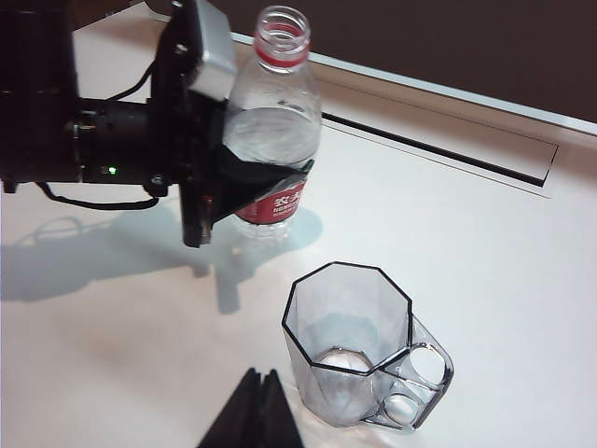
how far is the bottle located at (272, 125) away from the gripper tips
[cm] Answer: 21.1 centimetres
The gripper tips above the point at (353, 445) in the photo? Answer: yes
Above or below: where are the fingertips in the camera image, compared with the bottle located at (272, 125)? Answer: below
